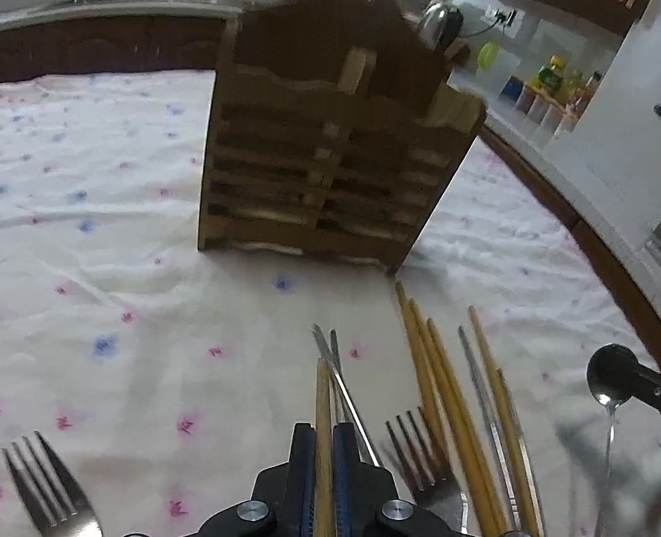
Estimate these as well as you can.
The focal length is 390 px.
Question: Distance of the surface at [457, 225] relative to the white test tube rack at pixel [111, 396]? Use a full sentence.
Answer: This image doesn't seem to have a white test tube rack in it.

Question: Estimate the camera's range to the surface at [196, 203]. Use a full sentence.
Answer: From the viewpoint of this photo, the surface at [196, 203] is 11.3in away.

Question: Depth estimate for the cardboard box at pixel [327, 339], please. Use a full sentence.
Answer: I can't answer that: there isn't a cardboard box in the photo.

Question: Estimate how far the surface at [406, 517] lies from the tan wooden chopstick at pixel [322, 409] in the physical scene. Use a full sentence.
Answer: Going straight from the tan wooden chopstick at pixel [322, 409] to the surface at [406, 517] covers 4.5in.

